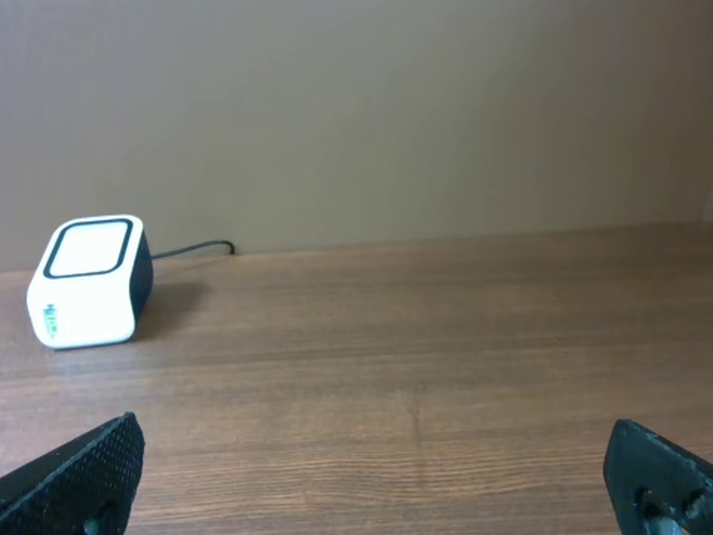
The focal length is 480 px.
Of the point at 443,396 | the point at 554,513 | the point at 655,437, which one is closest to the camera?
the point at 655,437

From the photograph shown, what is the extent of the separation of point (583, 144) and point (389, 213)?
25.5 cm

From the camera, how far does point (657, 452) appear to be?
77 millimetres

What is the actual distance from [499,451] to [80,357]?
370mm

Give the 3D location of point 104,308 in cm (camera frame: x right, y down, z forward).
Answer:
(-22.7, 3.7, 44.3)

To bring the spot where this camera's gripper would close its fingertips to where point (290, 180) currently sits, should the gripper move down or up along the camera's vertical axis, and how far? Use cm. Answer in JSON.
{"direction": "up", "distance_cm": 14.1}

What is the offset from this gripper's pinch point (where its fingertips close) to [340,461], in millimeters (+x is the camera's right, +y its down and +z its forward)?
(-13, 93, 223)

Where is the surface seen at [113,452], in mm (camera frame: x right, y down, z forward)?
(-43, 33, 87)

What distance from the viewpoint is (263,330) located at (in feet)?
1.527

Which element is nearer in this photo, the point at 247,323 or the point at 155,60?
the point at 247,323

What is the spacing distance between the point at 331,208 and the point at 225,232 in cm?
14.0

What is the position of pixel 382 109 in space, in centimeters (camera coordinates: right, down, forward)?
(3.1, -18.4, 55.9)

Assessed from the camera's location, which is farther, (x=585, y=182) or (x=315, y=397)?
(x=585, y=182)

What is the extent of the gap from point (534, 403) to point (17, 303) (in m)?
0.546

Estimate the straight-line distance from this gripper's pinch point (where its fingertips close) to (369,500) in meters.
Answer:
0.221

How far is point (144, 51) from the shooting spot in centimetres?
52.2

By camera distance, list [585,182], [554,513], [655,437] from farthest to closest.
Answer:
[585,182]
[554,513]
[655,437]

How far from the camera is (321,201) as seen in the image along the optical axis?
0.606 metres

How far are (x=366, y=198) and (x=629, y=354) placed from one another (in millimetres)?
343

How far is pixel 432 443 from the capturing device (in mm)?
325

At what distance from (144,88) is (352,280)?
31.3 cm

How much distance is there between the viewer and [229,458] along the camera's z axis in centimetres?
32.6

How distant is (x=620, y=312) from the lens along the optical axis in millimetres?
455

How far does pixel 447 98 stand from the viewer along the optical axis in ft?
1.826

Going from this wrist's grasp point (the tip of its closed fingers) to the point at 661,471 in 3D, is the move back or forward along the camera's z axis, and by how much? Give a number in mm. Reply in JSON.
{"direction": "back", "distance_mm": 20}

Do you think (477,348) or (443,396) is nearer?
(443,396)

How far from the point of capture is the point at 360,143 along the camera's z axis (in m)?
0.576
